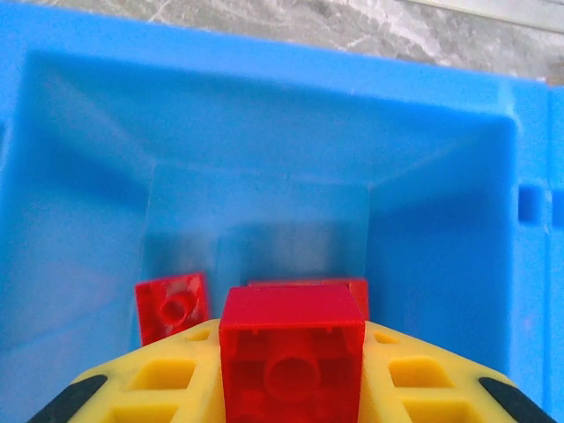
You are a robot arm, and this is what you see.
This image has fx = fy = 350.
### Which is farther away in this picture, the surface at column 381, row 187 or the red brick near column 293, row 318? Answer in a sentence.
Comparing how far the surface at column 381, row 187 and the red brick near column 293, row 318 are from the camera, the farther is the surface at column 381, row 187.

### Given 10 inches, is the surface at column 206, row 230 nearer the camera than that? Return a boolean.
True

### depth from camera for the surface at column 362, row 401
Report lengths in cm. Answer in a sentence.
Along the camera's viewing axis, the surface at column 362, row 401 is 6.6 centimeters out.

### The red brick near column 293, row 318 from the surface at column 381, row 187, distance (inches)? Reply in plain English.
Straight-line distance, the red brick near column 293, row 318 to the surface at column 381, row 187: 4.6 inches.

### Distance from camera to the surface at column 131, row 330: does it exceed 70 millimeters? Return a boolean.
True

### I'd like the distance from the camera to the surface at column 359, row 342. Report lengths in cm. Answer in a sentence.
The surface at column 359, row 342 appears at a camera distance of 7.3 centimeters.

